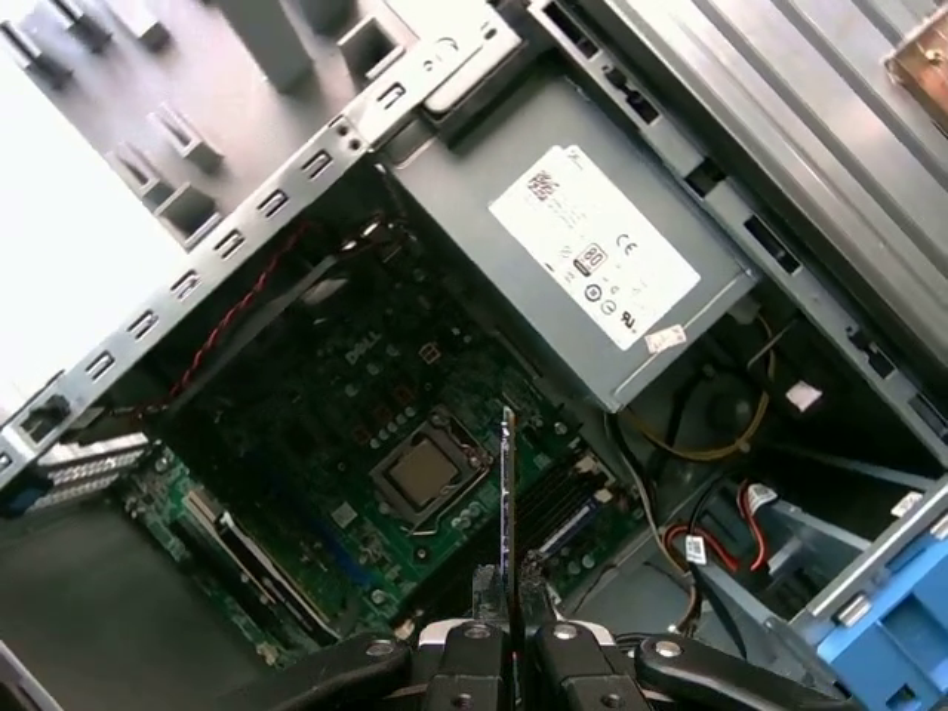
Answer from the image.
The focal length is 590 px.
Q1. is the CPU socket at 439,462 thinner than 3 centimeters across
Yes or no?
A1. No

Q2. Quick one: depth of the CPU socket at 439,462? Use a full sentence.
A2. The range from the camera to the CPU socket at 439,462 is 366 millimeters.

